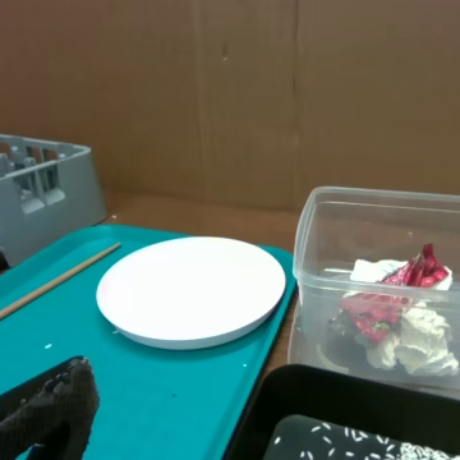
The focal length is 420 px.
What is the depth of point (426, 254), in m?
0.40
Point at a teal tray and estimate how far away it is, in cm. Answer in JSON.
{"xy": [174, 394], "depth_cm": 31.7}
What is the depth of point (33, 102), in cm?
68.8
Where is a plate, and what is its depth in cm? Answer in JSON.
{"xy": [191, 289], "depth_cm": 43.5}
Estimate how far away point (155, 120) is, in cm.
64.3
